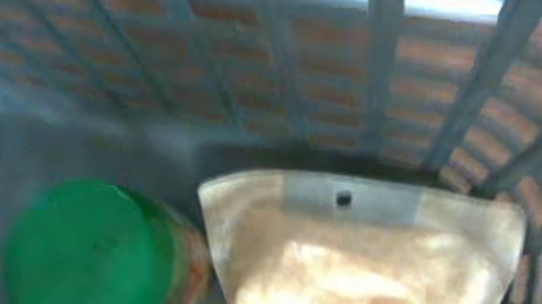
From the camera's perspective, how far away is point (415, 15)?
0.467 feet

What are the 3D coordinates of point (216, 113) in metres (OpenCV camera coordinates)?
(-0.029, -0.020, 0.258)

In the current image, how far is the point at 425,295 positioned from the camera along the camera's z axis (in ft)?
0.66

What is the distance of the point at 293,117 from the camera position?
23.6 centimetres

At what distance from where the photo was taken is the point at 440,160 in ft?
0.76

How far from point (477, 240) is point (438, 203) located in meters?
0.02

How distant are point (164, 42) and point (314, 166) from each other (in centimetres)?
11.0

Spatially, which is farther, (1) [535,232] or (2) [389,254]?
(2) [389,254]

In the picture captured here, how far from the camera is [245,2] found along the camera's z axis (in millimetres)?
160

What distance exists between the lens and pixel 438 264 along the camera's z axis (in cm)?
20.3

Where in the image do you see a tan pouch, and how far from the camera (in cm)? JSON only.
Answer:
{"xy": [358, 266], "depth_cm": 20.6}

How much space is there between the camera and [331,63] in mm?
180

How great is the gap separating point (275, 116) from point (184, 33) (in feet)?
0.23

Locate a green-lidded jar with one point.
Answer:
(92,258)

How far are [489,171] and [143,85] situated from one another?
16.8 cm

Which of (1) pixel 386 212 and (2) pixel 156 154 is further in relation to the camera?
(2) pixel 156 154

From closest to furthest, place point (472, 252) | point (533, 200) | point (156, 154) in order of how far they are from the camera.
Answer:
point (533, 200) < point (472, 252) < point (156, 154)

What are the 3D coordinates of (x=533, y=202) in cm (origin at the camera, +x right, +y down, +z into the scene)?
(10.0, 1.9, 18.0)

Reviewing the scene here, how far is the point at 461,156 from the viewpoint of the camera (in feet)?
0.70
